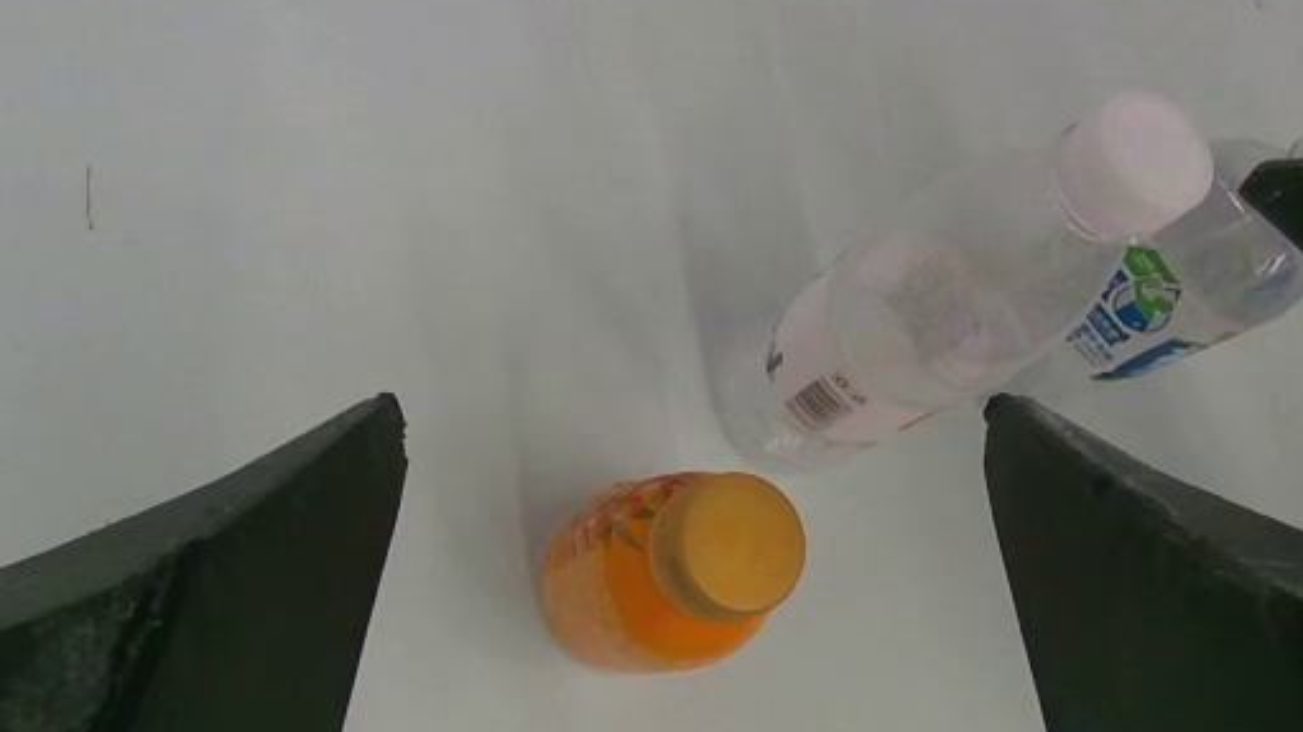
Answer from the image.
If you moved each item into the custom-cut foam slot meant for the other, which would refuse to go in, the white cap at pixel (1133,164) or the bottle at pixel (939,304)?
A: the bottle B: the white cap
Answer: A
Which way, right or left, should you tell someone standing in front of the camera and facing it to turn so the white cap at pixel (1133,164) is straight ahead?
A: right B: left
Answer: B
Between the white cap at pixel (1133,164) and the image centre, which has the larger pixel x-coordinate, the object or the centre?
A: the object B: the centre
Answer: A
